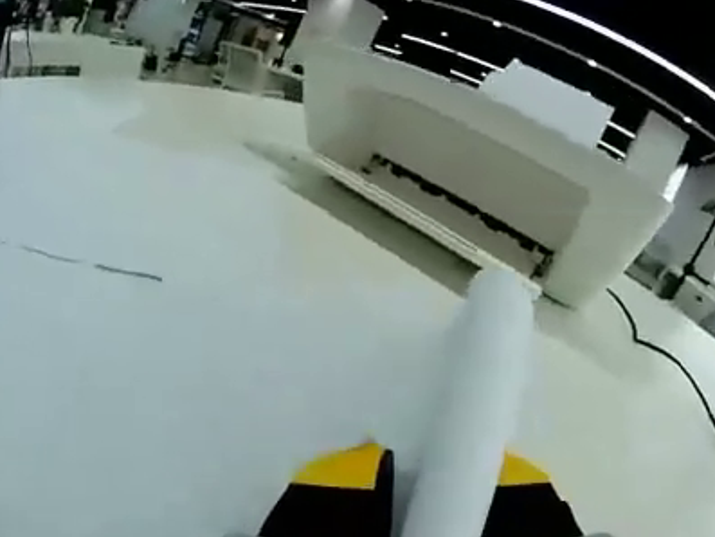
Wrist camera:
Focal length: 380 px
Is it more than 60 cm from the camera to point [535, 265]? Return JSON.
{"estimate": false}
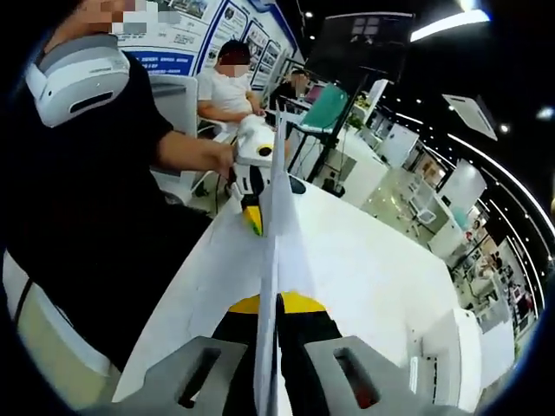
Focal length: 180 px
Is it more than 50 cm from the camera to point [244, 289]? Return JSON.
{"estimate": false}
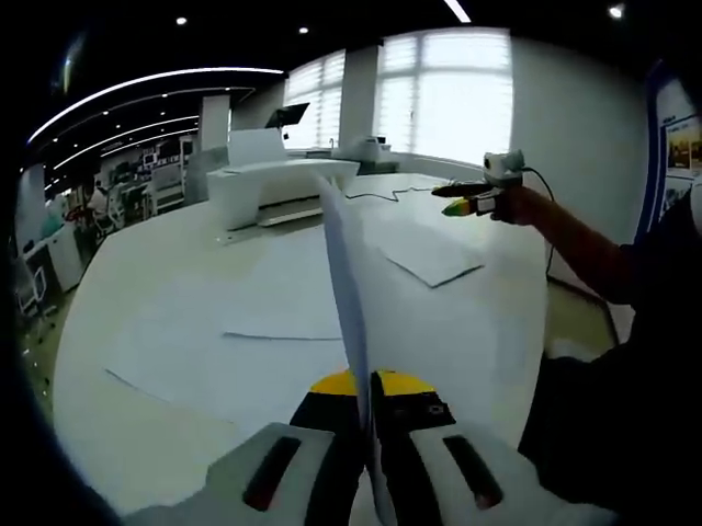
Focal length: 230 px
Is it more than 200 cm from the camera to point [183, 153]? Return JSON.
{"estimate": true}
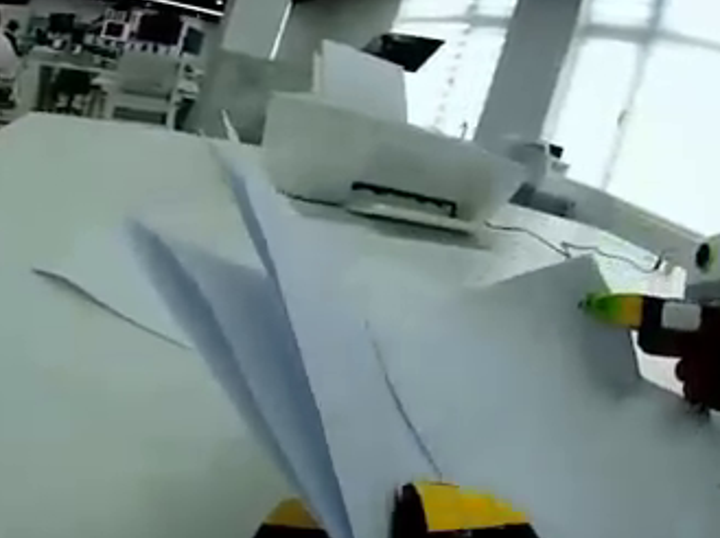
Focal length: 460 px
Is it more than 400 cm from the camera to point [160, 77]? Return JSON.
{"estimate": false}
